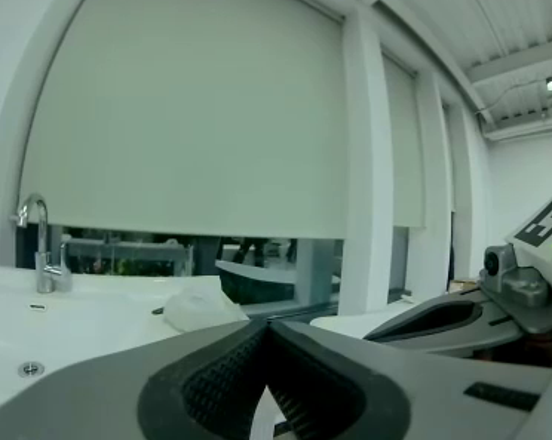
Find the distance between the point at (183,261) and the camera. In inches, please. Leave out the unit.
51.9
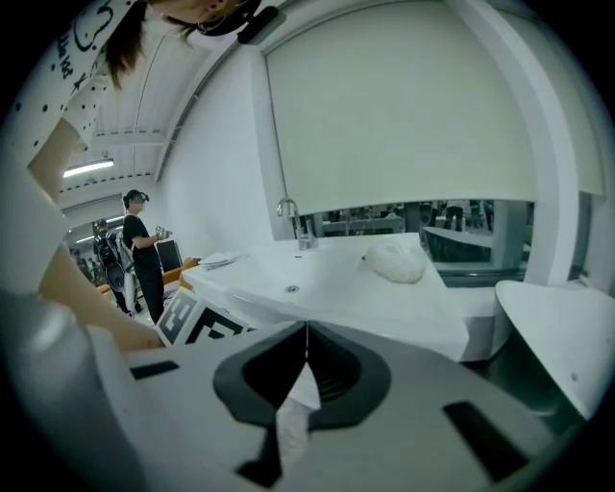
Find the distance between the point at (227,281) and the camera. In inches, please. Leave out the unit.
24.2
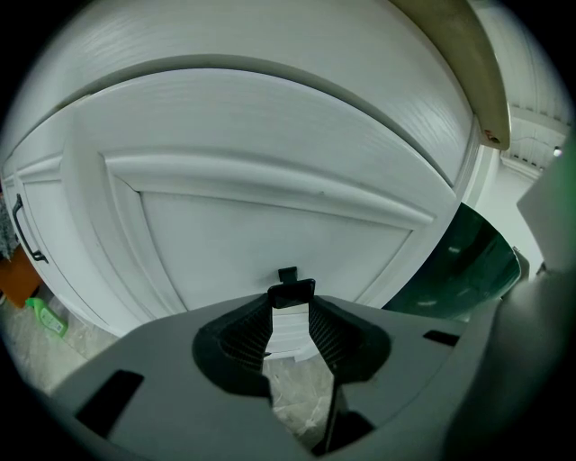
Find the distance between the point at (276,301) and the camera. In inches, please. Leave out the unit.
3.7
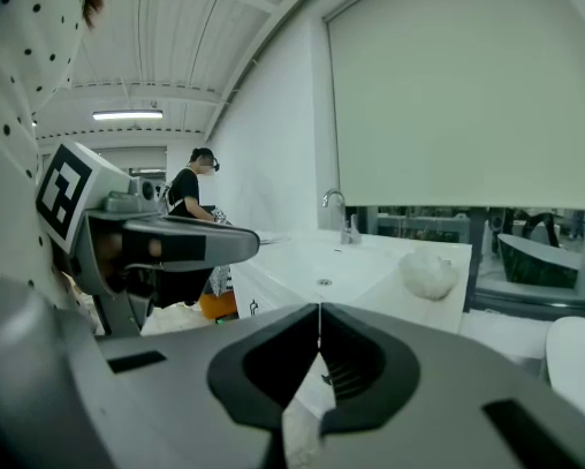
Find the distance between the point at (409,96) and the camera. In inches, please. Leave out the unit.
22.2
